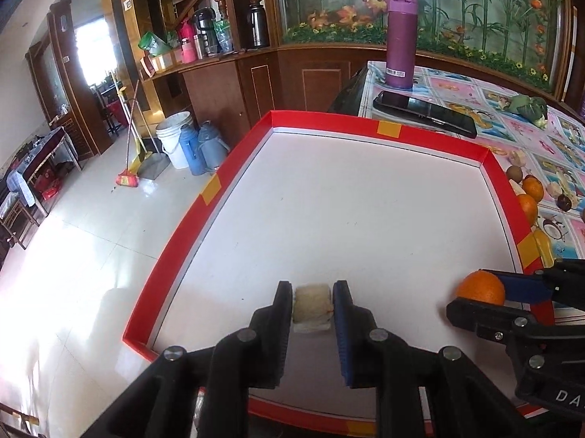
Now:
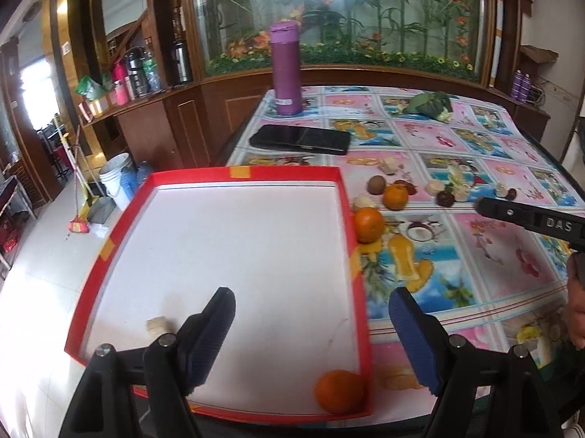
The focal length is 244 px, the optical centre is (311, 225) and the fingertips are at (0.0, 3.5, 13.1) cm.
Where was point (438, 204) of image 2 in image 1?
[558, 206]
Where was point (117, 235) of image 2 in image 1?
[226, 175]
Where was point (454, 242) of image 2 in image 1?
[575, 245]
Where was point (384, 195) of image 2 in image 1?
[523, 186]
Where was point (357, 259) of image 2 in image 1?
[534, 244]
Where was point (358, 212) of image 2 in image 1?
[518, 197]
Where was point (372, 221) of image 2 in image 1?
[531, 209]
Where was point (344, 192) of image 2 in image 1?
[502, 174]
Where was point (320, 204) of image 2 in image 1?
[471, 183]
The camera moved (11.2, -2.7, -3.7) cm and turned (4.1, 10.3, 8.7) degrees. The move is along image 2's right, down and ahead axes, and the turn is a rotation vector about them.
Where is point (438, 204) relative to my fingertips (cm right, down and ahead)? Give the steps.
Same point in image 1: (558, 206)
Lens distortion: too large to triangulate
Depth ≈ 28.5 cm
Right of the camera ≈ 16.5 cm
Down from the camera ≈ -2.7 cm
From the fingertips = (right, down, depth) − fingertips = (16.5, -2.7, 28.5) − (0.0, 3.5, 13.1) = (16.5, -6.2, 15.4) cm
Is that point where the fingertips would close? no
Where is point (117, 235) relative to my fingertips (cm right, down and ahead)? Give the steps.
Same point in image 1: (226, 175)
Lens distortion: too large to triangulate
Depth ≈ 21.6 cm
Right of the camera ≈ -22.3 cm
Down from the camera ≈ 1.1 cm
From the fingertips = (right, down, depth) − fingertips = (-22.3, 1.1, 21.6) − (0.0, 3.5, 13.1) = (-22.3, -2.4, 8.5) cm
Is that point where the fingertips would close? no
